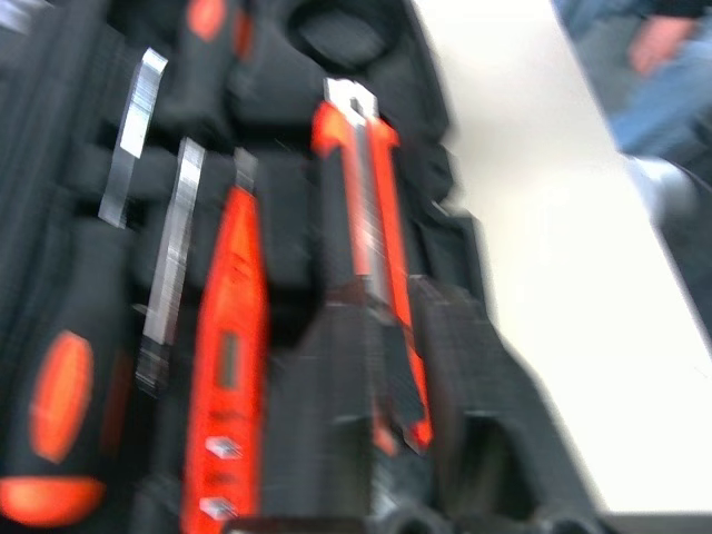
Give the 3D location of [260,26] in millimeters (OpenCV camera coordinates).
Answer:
(-40, -106, 187)

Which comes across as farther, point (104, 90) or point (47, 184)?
point (104, 90)

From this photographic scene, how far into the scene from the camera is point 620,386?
6.08 inches

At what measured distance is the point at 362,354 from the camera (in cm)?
6.6

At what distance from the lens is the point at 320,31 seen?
0.200 metres

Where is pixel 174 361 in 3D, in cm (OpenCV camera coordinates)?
(-5.3, 2.6, 12.9)

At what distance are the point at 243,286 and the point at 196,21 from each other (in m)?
0.125

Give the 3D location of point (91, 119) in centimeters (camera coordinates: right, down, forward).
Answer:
(-9.5, -5.5, 15.8)

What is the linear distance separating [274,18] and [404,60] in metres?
0.060

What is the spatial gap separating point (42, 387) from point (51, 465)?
0.77 inches

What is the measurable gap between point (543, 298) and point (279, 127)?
0.122 m

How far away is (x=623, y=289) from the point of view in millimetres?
173

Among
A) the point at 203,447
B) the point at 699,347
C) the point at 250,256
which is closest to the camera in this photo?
the point at 203,447

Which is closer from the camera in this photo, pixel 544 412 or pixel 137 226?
pixel 544 412

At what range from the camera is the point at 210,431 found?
11.2 cm

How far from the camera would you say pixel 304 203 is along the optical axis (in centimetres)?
14.9

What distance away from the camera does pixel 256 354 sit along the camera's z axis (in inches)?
4.85

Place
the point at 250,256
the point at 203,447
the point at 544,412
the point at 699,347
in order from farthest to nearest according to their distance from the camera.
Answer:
1. the point at 699,347
2. the point at 250,256
3. the point at 203,447
4. the point at 544,412

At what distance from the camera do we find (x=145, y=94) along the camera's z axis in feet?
0.555

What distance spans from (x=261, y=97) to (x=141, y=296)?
0.291ft

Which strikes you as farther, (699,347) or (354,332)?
(699,347)

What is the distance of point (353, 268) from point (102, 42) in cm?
14.3

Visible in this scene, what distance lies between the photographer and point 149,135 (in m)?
0.160
